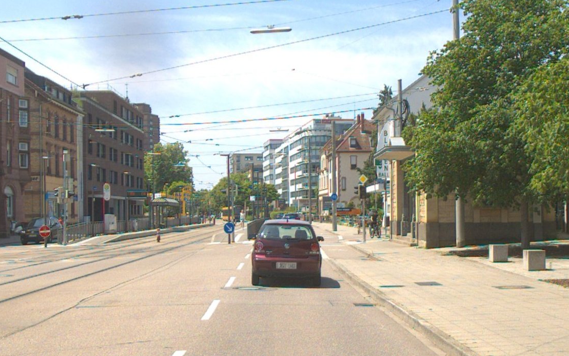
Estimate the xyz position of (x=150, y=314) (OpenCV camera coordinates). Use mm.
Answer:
(-2190, 2116, 13442)

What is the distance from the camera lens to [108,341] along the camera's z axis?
10.4 metres

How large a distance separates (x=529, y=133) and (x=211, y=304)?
7761mm

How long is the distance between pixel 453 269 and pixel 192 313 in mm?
10504

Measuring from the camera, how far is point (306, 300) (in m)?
15.8

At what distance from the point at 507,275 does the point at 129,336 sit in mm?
11537

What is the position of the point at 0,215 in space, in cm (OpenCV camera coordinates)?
(-2135, 270, 6220)

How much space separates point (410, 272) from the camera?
21592 mm

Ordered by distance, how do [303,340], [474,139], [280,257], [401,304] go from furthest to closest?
[474,139] > [280,257] > [401,304] > [303,340]

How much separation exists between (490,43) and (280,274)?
48.2 ft

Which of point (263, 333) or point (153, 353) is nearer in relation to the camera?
point (153, 353)

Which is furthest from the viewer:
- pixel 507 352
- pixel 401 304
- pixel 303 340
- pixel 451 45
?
pixel 451 45

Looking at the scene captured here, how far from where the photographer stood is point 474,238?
3522 centimetres

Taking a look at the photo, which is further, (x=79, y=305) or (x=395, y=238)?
(x=395, y=238)

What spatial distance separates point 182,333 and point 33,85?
2846 inches

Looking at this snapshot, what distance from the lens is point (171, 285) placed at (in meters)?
18.9

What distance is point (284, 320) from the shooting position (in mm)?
12455

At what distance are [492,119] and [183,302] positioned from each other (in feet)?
49.0

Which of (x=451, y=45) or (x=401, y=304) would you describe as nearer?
(x=401, y=304)

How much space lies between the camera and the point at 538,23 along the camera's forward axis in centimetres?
2671

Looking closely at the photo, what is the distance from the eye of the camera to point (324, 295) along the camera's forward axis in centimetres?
1683

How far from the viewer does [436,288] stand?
1663 centimetres

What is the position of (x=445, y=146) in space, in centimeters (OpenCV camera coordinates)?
(564, -103, 2908)
